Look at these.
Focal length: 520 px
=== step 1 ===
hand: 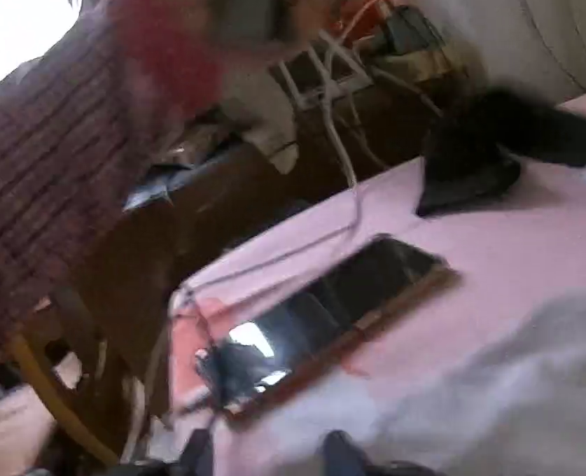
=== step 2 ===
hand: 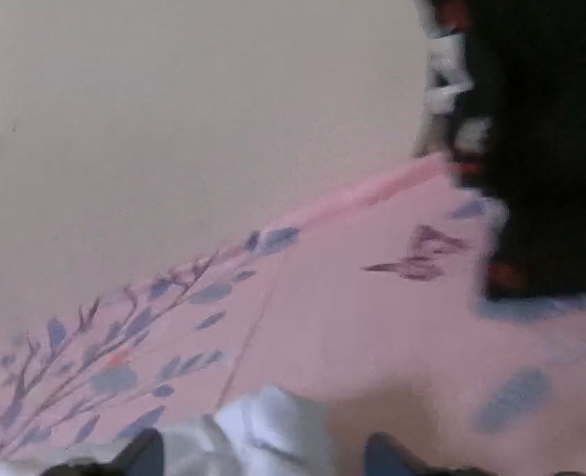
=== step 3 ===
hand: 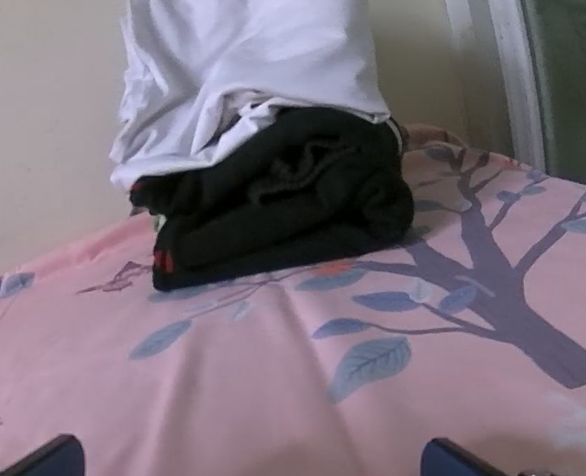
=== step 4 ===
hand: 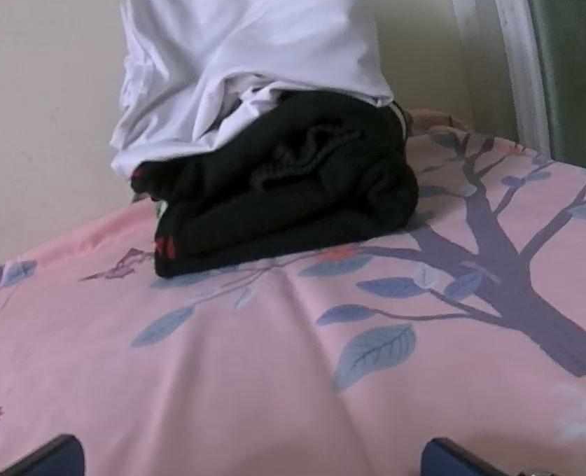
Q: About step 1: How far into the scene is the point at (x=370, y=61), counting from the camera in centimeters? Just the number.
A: 72.3
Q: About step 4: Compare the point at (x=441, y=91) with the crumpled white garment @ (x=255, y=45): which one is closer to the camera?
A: crumpled white garment @ (x=255, y=45)
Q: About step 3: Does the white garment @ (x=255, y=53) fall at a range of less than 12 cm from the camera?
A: no
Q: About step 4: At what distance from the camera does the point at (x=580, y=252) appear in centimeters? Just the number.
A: 23.5
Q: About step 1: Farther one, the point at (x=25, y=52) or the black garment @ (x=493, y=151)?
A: point at (x=25, y=52)
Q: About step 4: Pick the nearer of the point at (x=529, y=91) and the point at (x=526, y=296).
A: point at (x=526, y=296)
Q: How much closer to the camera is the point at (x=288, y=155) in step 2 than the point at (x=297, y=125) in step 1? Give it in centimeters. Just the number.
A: 24.4
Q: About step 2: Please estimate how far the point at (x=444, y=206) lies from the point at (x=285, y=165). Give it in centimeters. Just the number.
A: 14.0
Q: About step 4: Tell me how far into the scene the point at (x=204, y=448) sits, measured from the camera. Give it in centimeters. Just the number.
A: 16.9
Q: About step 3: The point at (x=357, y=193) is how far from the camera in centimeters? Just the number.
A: 29.2
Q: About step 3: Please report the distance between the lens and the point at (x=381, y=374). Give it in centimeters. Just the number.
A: 19.4
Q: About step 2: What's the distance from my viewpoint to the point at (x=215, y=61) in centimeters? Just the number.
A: 39.1
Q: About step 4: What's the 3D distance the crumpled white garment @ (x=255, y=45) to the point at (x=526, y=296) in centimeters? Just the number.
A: 18.0
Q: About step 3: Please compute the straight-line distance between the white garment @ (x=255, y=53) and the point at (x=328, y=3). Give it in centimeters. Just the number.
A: 5.0
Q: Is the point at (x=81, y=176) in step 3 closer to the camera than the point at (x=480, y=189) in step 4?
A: no
